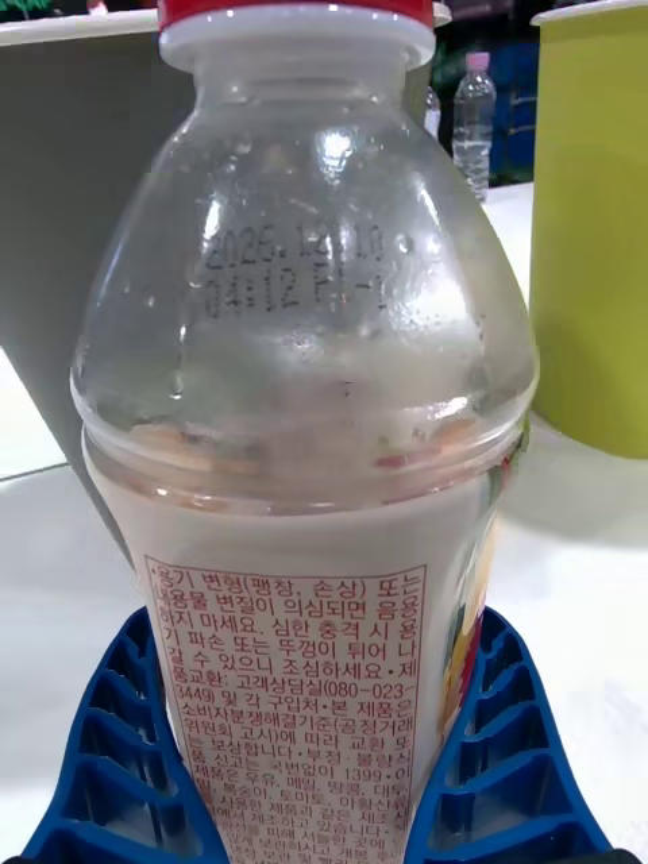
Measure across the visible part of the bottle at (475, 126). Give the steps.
True size ≈ 5.7 cm
Edges: (454, 124), (492, 128)
Size in the image = √((492 - 454)² + (128 - 124)²) = 38 px
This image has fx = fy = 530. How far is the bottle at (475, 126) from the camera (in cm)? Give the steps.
Depth = focal length × true size / size in the image = 530 × 5.7 / 38 = 79.5 cm
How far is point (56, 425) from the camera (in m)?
0.21
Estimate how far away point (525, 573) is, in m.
0.26
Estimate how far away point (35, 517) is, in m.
0.33
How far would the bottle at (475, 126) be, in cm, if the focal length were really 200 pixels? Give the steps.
Depth = focal length × true size / size in the image = 200 × 5.7 / 38 = 30.0 cm
